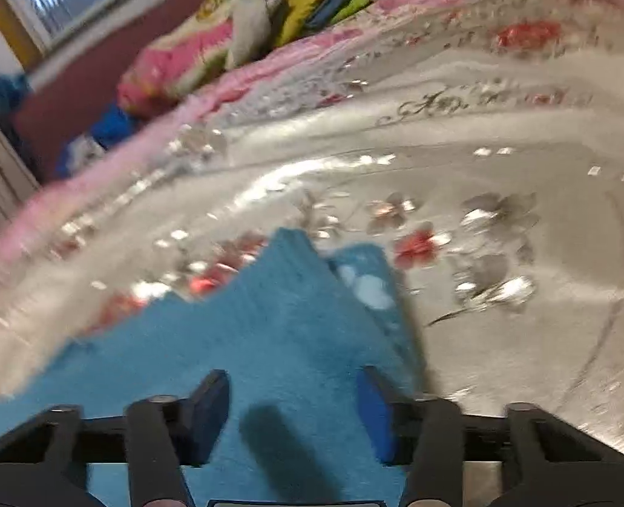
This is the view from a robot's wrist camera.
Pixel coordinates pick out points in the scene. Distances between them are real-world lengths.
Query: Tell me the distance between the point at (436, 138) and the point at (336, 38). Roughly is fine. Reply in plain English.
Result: As the crow flies, the point at (436, 138) to the point at (336, 38) is 591 millimetres.
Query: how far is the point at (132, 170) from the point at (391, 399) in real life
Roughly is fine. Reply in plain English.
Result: Straight-line distance, the point at (391, 399) to the point at (132, 170): 769 millimetres.
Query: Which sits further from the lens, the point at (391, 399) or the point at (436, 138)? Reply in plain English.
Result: Measured from the camera, the farther of the point at (436, 138) and the point at (391, 399) is the point at (436, 138).
